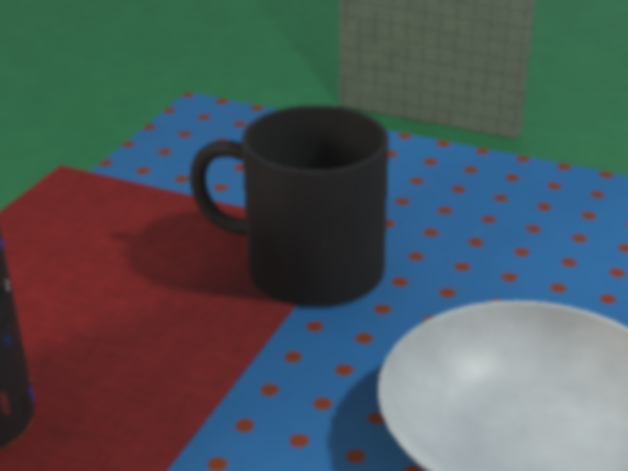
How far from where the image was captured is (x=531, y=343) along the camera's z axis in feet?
1.95

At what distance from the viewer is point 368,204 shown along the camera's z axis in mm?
626

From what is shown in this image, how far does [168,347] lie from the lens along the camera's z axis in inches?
24.34

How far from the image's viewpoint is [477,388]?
58.1 cm
